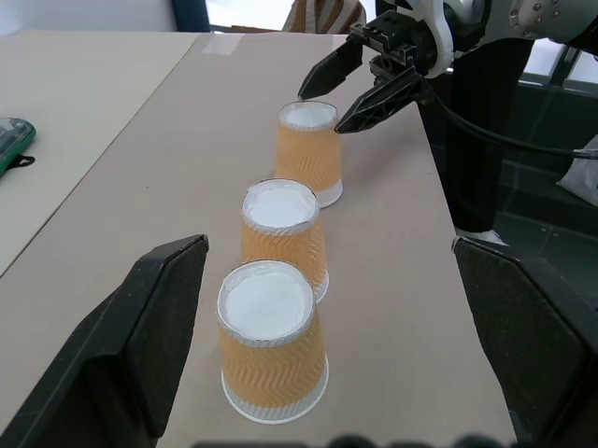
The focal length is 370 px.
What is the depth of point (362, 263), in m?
0.306
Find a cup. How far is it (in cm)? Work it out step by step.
Location: (275, 363)
Edge pixels: (220, 345), (321, 338)
Apparent span = √((321 - 220)² + (345 - 338)²) = 101 px
True span ≈ 5.1 cm
Distance = focal length × true span / apparent span = 370 × 5.1 / 101 = 18.7 cm
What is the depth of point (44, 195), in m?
0.370
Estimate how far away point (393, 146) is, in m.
0.432
